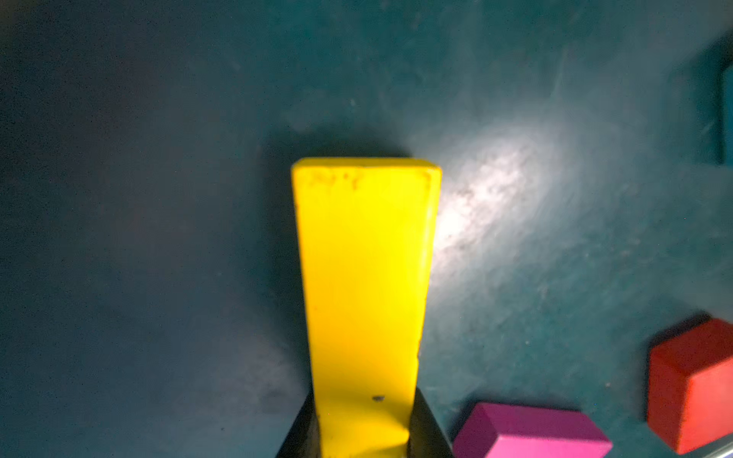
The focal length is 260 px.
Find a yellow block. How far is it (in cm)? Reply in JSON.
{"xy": [365, 202], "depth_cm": 5.3}
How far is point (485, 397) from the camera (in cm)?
10.9
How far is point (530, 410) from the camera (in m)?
0.11
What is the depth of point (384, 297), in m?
0.06
